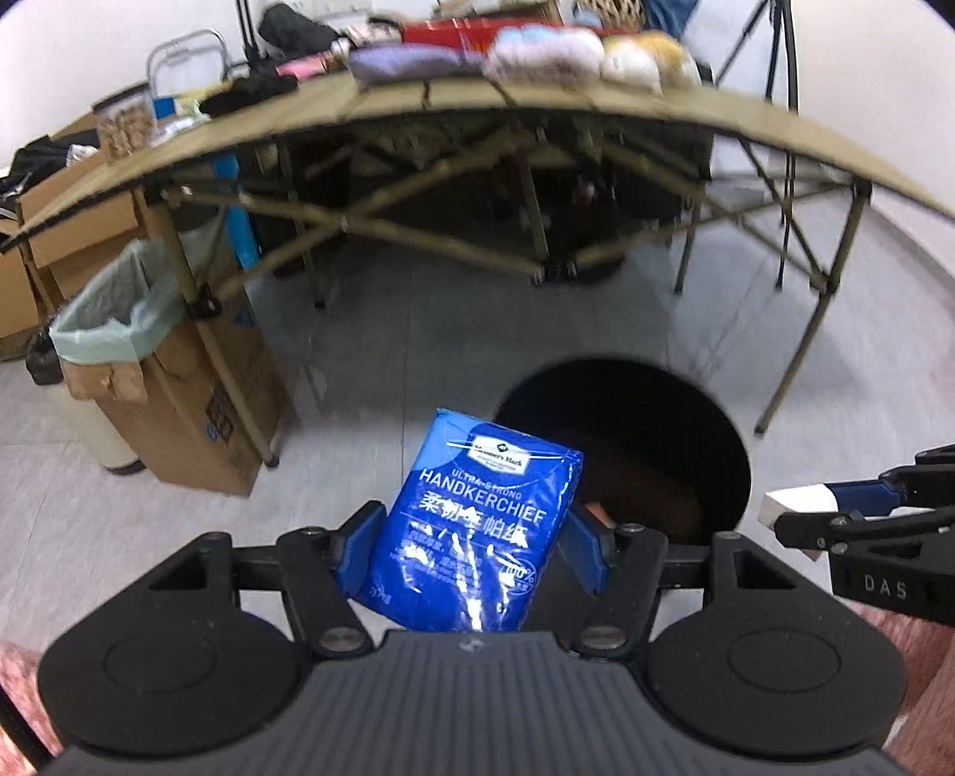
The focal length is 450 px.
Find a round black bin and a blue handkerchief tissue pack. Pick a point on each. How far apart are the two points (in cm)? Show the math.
Round black bin: at (668, 430), depth ≈ 41.9 cm
Blue handkerchief tissue pack: at (477, 525), depth ≈ 13.0 cm
Offset across the image ≈ 19.5 cm
Depth offset = 41.9 − 13.0 = 28.9 cm
Distance = √(offset across the image² + depth offset²) = √(19.5² + 28.9²) = 34.9 cm
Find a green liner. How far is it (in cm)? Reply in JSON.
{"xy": [145, 328], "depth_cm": 38.1}
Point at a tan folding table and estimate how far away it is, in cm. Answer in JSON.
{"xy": [537, 113], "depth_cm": 25.7}
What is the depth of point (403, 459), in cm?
67.1
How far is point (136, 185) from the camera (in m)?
0.255
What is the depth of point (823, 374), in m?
0.765
